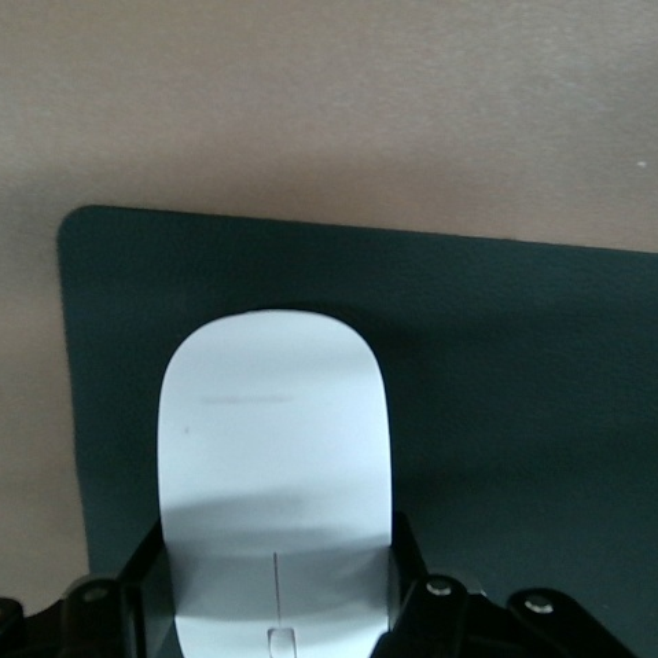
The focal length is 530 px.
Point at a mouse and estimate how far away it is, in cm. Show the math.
Location: (275, 474)
Edge pixels: (158, 484), (390, 484)
Span in the image = 390 - 158 = 232 px
True span ~ 5.9 cm
Distance = focal length * true span / span in the image = 530 * 5.9 / 232 = 13.5 cm
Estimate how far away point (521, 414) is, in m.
0.158
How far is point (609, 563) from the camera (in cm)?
17.4
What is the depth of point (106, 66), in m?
0.130
